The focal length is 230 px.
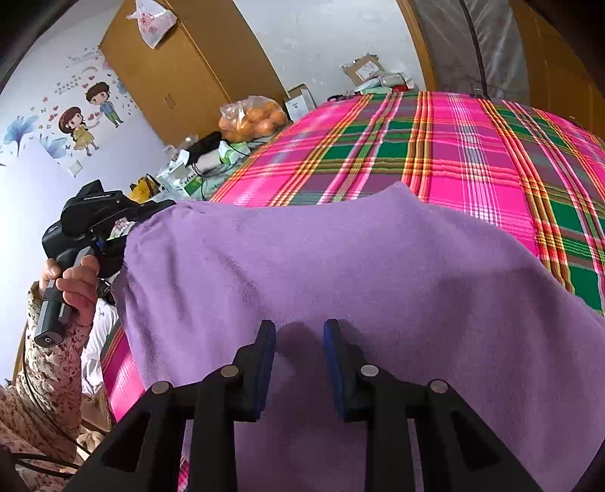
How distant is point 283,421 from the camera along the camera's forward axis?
10.4 cm

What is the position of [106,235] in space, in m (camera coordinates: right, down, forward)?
(-0.240, -0.036, 0.211)

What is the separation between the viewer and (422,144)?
0.705ft

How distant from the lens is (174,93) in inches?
37.34

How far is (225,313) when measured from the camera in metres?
0.16

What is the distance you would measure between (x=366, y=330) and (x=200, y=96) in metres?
1.41

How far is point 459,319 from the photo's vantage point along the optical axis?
97 mm

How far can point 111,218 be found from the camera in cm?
19.4

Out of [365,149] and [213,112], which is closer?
[365,149]

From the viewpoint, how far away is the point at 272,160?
340 mm

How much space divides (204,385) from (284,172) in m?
0.28

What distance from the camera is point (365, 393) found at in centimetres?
6.8

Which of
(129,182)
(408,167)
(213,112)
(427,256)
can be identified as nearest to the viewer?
(427,256)

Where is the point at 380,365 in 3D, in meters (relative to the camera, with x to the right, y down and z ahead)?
(0.040, 0.050, 0.104)

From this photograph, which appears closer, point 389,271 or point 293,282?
point 389,271

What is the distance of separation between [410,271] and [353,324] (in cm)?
4.5

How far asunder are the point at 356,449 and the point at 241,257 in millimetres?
155

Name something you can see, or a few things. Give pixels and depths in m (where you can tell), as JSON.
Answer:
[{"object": "purple fleece garment", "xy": [340, 257], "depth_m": 0.150}, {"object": "wooden wardrobe", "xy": [182, 76]}]
